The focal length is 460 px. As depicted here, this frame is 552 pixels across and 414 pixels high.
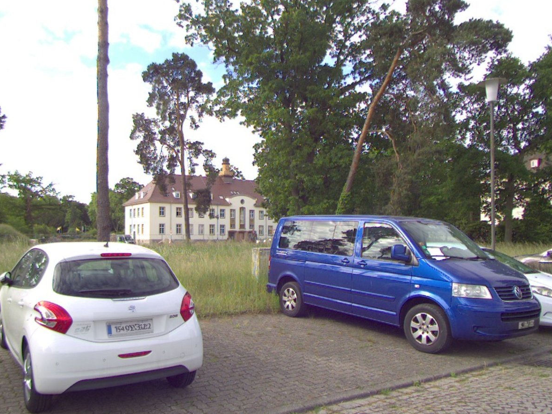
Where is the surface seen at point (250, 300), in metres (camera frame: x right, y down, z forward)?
(-0.55, 1.89, 9.57)

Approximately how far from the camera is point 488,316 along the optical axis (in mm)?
6379

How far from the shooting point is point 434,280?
262 inches

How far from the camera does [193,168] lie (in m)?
53.1

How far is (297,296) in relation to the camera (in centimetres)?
893

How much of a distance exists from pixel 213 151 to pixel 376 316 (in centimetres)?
4584

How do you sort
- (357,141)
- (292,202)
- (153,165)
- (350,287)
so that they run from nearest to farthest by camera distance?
(350,287), (357,141), (292,202), (153,165)

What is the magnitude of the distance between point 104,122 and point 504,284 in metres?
14.4

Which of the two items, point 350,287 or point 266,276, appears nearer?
point 350,287

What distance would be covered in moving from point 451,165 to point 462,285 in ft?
125

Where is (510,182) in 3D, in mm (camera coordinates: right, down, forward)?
(21153, -2022, 45170)

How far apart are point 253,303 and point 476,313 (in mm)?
4405

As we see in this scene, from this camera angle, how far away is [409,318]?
6964 millimetres

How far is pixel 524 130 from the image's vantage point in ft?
142

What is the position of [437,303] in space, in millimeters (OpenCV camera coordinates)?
(2193, 1277, 6601)

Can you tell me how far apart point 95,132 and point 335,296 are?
12.1 metres

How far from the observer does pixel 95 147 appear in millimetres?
16444

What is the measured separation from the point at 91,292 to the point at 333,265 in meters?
4.97

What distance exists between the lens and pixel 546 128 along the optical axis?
47.5 meters

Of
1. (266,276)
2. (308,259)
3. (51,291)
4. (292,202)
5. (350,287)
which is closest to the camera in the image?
(51,291)

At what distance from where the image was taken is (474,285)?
6642mm

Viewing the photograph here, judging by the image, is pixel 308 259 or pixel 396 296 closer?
pixel 396 296

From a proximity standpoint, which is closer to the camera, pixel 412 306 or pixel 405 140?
pixel 412 306
